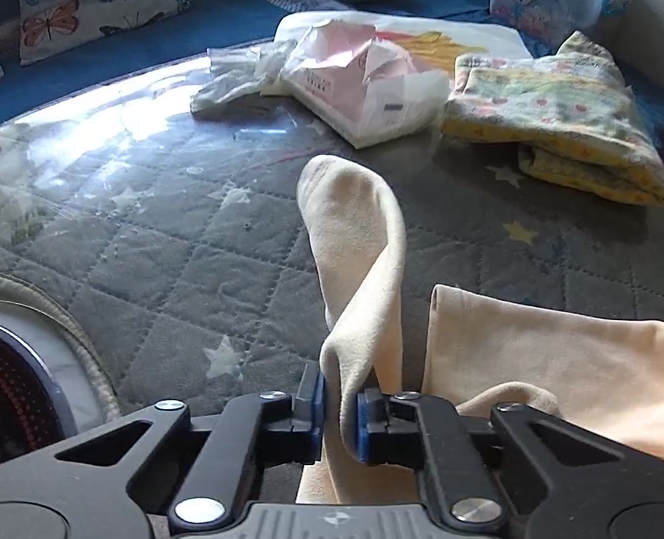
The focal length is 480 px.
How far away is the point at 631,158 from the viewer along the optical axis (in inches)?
11.18

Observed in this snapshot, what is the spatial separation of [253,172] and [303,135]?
0.183 ft

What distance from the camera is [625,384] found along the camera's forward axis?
20.9 centimetres

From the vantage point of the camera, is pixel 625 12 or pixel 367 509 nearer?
pixel 367 509

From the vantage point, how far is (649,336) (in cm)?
22.1

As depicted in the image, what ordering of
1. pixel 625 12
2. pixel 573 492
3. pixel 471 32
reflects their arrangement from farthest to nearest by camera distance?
pixel 625 12 > pixel 471 32 > pixel 573 492

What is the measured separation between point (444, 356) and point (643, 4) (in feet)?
5.045

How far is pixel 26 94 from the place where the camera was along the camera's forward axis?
104.0 cm

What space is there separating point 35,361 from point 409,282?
212 millimetres

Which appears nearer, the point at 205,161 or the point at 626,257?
the point at 626,257

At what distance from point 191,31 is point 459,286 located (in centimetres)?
131.0

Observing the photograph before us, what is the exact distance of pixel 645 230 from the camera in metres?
0.296

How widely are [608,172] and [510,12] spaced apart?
4.192 ft

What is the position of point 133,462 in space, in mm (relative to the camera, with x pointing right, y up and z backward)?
(-34, -33, -71)

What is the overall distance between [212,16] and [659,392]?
4.977 ft

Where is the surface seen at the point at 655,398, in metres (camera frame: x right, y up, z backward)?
(0.169, -0.069, -0.201)

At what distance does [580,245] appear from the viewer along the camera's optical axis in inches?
11.11

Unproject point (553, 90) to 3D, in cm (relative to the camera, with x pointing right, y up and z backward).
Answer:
(19.0, 15.3, -35.5)

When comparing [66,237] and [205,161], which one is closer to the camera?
[66,237]

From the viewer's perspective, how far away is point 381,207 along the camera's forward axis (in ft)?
0.694

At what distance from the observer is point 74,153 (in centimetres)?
33.1

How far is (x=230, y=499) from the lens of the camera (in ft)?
0.211

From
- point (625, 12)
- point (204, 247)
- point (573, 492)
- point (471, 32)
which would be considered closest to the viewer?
point (573, 492)
